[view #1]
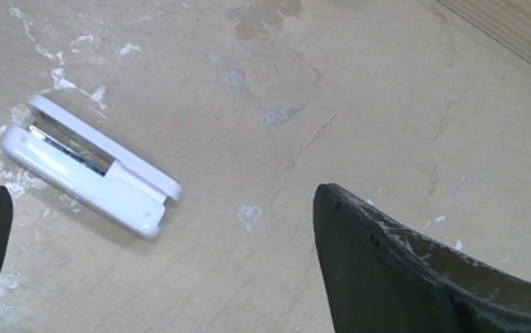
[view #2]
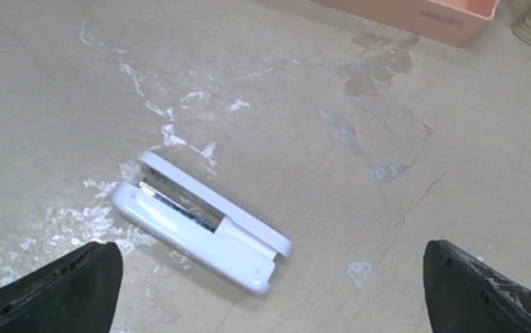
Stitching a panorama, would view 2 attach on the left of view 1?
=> yes
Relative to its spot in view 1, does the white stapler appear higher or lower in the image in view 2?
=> lower
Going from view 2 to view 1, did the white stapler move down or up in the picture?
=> up
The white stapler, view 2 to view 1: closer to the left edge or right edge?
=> left edge
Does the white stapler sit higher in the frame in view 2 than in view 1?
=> no
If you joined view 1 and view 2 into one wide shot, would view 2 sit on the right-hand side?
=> no
